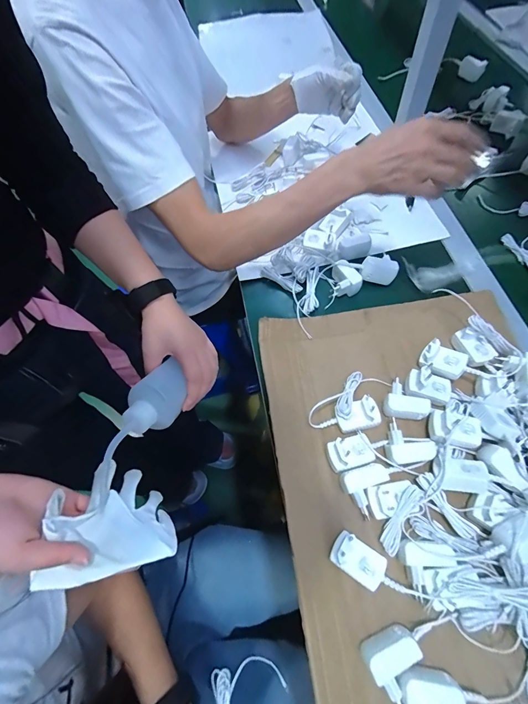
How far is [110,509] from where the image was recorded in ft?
1.07

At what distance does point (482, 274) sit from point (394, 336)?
219mm

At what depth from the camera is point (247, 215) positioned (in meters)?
0.45

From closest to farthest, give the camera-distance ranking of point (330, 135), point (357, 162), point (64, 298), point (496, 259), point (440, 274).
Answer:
1. point (357, 162)
2. point (64, 298)
3. point (440, 274)
4. point (496, 259)
5. point (330, 135)

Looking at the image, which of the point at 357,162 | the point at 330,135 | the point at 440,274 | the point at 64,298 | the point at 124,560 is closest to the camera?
the point at 124,560

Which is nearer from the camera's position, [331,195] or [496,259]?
[331,195]

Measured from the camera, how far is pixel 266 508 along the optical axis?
1084mm

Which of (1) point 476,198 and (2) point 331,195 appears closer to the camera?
(2) point 331,195

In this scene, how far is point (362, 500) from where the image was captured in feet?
1.36

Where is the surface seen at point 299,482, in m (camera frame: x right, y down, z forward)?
(0.049, 0.184, 0.458)

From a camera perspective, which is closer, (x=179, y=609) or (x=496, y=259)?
(x=179, y=609)

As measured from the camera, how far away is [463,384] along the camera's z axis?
1.696 feet

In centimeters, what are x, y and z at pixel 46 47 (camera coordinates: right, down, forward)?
(-23.0, -32.3, 34.6)

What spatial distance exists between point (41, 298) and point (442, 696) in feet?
2.03

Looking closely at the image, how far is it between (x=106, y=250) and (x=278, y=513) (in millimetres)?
969

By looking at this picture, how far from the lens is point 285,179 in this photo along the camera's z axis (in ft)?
2.22

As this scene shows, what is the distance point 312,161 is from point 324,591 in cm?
76.8

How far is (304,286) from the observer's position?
592mm

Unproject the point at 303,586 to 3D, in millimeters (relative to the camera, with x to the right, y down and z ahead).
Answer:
(47, 277, 385)

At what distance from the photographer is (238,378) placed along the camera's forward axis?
125.1 centimetres

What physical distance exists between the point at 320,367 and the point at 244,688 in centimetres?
53.9

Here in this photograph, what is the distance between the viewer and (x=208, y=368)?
16.67 inches

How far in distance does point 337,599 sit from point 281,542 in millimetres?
280
